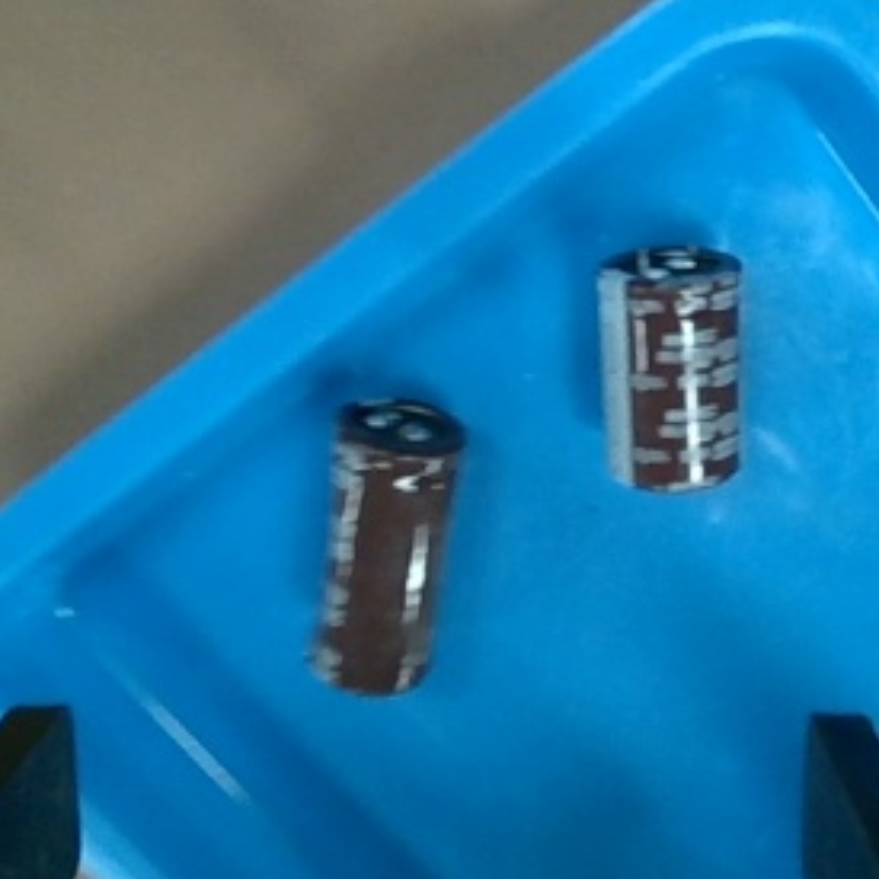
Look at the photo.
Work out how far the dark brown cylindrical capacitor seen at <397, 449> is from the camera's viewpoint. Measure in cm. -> Around 26.3 cm.
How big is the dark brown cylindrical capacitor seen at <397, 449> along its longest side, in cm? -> Estimated 6.5 cm.
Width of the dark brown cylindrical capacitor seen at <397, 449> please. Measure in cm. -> roughly 2.4 cm
